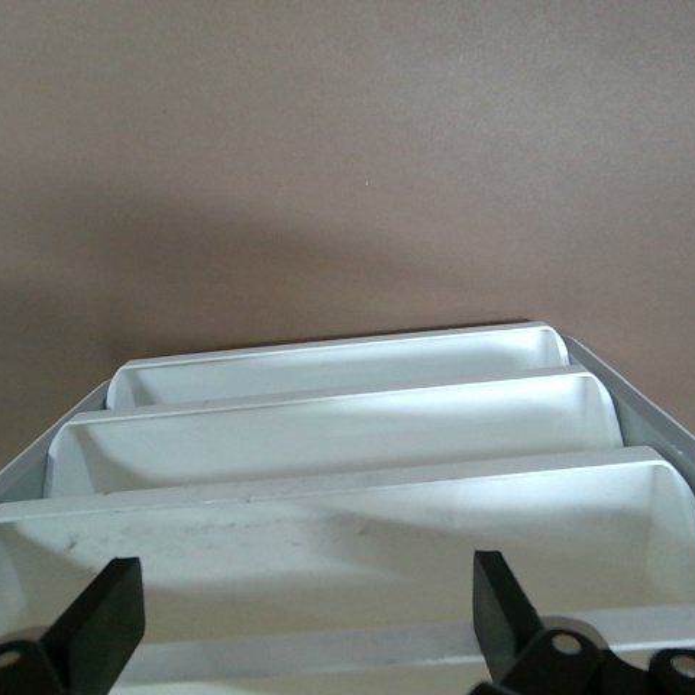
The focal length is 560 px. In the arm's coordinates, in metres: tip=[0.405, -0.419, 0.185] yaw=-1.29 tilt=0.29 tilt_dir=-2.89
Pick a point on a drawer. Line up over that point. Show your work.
Drawer: at (329, 556)
Spot straight below the gripper: (318, 483)
Gap right in the picture ≈ 0.004 m
Gap up in the picture ≈ -0.026 m
Picture right, in the arm's axes = (cos(yaw), sin(yaw)) = (cos(-1.29), sin(-1.29)) = (0.277, -0.961)
Picture up, in the arm's axes = (-sin(yaw), cos(yaw)) = (0.961, 0.277)
Move = gap right × picture right + gap up × picture up = 0.004 × (0.277, -0.961) + (-0.026) × (0.961, 0.277) = (-0.024, -0.011) m
Target = tip + move = (0.405, -0.419) + (-0.024, -0.011) = (0.381, -0.430) m
Length of the move = √((-0.024)² + (-0.011)²) = 0.026 m
Lined up before moving (within 0.02 m)? 0.026 ≥ 0.02, so no
